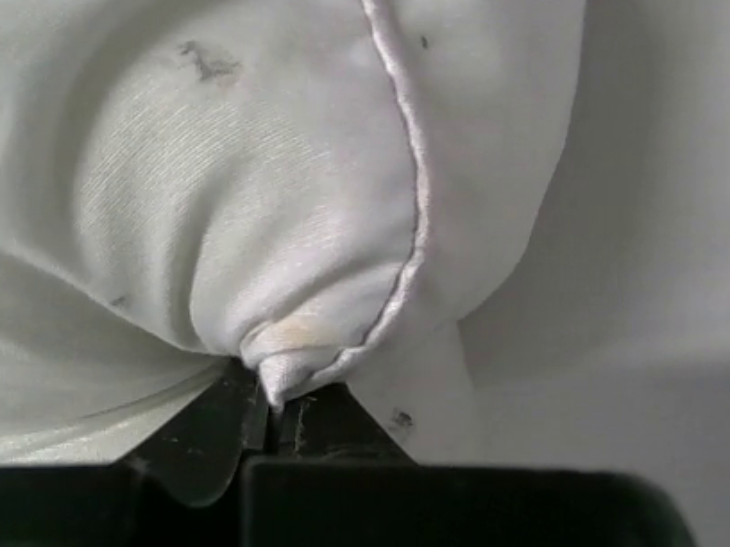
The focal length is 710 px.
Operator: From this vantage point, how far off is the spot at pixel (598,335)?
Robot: 21.6 cm
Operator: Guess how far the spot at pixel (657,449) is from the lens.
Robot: 21.4 cm
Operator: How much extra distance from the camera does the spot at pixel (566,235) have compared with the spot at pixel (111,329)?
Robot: 7.9 cm
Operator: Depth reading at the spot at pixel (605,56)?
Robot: 19.3 cm
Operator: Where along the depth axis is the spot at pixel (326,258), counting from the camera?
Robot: 11.3 cm
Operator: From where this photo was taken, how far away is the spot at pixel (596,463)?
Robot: 22.8 cm
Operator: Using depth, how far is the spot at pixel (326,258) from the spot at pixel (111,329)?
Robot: 5.0 cm
